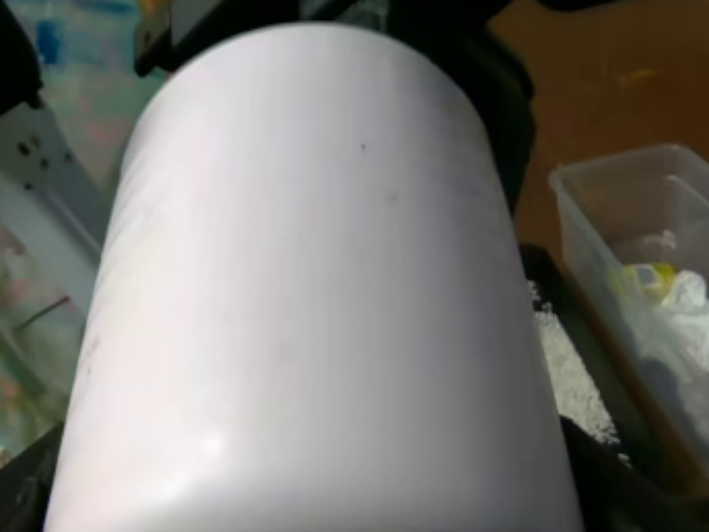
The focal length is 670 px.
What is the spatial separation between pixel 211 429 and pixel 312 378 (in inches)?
0.44

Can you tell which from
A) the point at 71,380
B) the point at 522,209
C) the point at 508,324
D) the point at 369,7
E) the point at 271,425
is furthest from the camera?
the point at 71,380

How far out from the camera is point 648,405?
55.8 cm

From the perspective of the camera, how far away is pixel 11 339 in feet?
3.769

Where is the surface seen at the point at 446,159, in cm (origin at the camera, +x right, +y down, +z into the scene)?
(1.3, -1.6, 9.8)

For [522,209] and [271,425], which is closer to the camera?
[271,425]

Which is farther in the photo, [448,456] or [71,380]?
[71,380]

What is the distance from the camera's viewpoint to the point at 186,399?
68 mm

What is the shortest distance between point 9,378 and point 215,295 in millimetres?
1302

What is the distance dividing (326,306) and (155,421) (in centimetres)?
2.2

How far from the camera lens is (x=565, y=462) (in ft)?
0.258

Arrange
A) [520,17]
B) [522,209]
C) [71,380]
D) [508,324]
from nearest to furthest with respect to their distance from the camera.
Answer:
[508,324]
[522,209]
[520,17]
[71,380]

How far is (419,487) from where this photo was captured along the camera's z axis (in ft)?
0.210

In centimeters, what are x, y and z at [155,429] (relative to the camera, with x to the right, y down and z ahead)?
(-2.0, 1.7, 6.7)

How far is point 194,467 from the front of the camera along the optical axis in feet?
0.205

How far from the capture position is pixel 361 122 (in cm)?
9.4

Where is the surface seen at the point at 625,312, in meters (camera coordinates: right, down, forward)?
(0.223, 0.038, 0.579)

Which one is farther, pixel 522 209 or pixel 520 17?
pixel 520 17

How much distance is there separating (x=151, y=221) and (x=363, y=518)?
0.049 meters

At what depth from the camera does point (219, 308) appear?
7.4cm

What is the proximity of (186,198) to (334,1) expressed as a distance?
7.7 cm

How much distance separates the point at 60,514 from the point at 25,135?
372 millimetres

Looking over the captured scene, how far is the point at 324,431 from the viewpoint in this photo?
6.5cm
